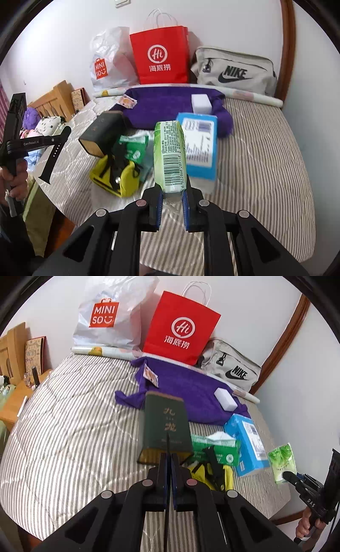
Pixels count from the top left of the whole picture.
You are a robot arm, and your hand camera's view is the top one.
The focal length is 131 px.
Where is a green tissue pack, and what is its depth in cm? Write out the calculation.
Position in the image: (170, 152)
Edge pixels: (153, 157), (185, 156)
Apparent size = sqrt((185 - 153)**2 + (157 - 156)**2) = 32 px
Real size ~ 2.8 cm
Depth = focal length * real size / apparent size = 131 * 2.8 / 32 = 11.5 cm
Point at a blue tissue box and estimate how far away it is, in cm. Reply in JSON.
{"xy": [198, 144], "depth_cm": 22.0}
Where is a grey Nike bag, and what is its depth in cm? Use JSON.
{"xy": [233, 70], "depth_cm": 39.4}
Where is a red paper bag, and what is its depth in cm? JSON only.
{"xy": [161, 55], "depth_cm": 44.4}
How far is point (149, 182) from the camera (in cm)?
24.6
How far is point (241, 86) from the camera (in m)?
0.41
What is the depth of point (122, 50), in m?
0.44
